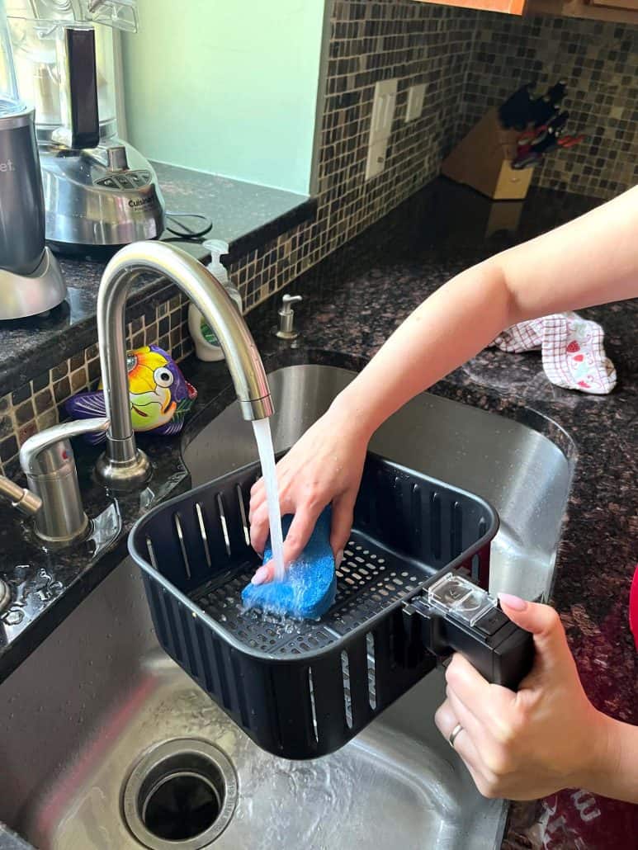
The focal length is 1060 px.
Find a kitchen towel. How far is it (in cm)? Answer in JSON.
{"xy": [564, 350], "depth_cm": 121.4}
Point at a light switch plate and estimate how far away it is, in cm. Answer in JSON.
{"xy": [380, 125], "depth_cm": 149.2}
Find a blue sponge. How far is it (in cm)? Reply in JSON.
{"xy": [300, 578], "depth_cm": 90.2}
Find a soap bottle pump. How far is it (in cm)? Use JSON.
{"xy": [196, 317], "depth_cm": 114.4}
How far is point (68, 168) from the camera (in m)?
1.038
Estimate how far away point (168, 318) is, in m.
1.119
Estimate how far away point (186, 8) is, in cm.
126.3
